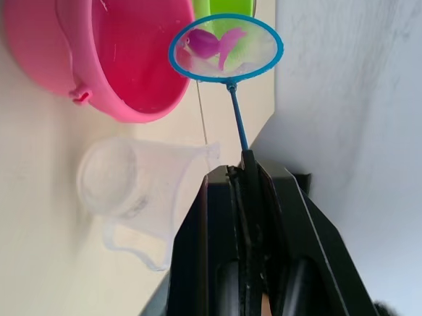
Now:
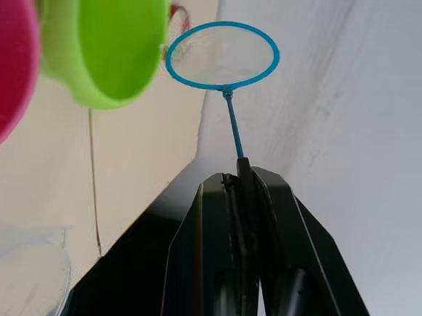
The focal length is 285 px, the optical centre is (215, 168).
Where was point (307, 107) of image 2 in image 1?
[382, 34]
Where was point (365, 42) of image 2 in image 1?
out of view
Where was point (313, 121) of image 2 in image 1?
[390, 47]
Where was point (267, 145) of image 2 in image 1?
[344, 84]
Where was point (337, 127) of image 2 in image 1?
[420, 46]
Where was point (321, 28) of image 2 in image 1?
out of view
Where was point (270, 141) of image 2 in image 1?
[346, 79]
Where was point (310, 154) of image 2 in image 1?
[392, 82]
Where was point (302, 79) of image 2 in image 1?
[373, 6]
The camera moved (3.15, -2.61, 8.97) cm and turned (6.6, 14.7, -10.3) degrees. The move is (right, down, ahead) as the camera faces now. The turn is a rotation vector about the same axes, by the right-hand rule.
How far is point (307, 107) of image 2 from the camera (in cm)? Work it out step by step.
Match in image 1: (382, 34)
Lens distortion: small
With the camera's turn undone = (382, 34) rotated by (-6.6, -14.7, 10.3) degrees = (306, 105)
Disparity in y = 105 - 107 = -2 px, too small to triangulate
Depth: about 68.0 cm
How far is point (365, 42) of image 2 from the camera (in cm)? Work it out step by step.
Match in image 1: out of view, so can't triangulate
Depth: about 57.5 cm
